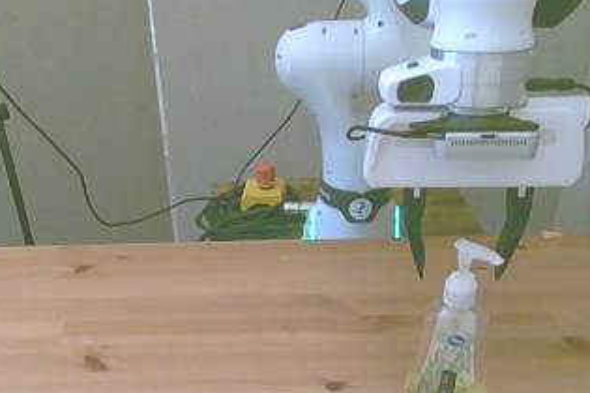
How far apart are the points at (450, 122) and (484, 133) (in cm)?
3.4
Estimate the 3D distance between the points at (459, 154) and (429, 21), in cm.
12.2
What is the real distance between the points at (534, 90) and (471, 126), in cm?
6.7
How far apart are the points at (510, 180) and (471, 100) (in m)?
0.095
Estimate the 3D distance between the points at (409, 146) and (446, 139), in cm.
3.4
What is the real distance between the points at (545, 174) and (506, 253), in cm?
8.5
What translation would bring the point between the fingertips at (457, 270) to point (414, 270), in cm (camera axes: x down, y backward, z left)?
0.0, 0.8, 4.5
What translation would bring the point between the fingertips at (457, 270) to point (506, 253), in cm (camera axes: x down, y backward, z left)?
-1.6, 2.4, -4.0
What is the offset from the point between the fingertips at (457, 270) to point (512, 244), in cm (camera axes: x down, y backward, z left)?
-2.4, 2.9, -4.4
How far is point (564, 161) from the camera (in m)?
0.669
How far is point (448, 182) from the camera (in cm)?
68.8
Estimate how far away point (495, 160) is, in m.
0.674
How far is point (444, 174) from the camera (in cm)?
68.4
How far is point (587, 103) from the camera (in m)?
0.658
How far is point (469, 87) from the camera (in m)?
0.624
